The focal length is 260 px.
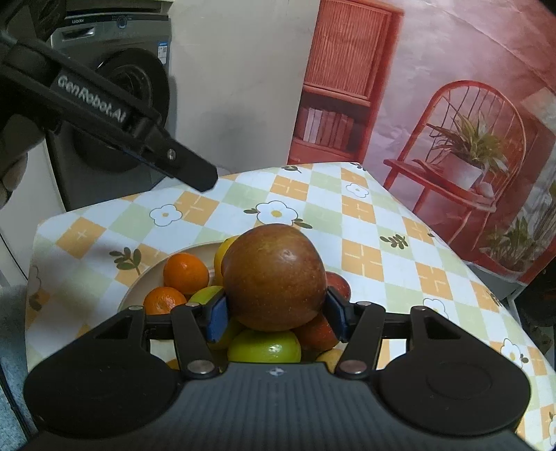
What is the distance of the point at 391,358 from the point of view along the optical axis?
198mm

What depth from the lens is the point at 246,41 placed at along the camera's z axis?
0.81m

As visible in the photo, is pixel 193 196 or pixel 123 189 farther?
pixel 123 189

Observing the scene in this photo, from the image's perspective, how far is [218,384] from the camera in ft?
0.16

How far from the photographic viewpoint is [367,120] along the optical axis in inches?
24.30

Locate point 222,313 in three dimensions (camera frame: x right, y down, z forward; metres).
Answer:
(-0.024, 0.039, 0.111)

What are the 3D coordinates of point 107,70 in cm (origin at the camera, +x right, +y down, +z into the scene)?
(-54.7, -51.2, 58.5)

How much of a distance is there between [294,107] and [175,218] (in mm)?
808

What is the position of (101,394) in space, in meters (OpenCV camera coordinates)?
(-0.039, 0.037, 0.038)

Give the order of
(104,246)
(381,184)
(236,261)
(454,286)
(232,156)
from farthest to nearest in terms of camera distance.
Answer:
(232,156) → (381,184) → (454,286) → (104,246) → (236,261)

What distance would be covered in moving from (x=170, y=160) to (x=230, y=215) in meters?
0.20

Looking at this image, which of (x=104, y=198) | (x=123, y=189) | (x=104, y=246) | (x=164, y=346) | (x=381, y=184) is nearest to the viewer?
(x=164, y=346)

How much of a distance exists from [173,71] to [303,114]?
28.36 inches

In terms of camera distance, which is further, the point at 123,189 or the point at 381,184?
the point at 123,189

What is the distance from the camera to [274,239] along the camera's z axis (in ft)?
0.39

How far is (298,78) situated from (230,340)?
0.96 m

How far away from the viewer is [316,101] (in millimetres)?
622

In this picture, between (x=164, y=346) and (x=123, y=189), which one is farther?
(x=123, y=189)

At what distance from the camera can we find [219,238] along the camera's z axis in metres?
0.28

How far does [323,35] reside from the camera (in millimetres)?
507

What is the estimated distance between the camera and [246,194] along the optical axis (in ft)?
1.15

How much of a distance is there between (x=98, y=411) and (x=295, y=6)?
3.526 feet

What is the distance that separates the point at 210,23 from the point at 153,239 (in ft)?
3.29
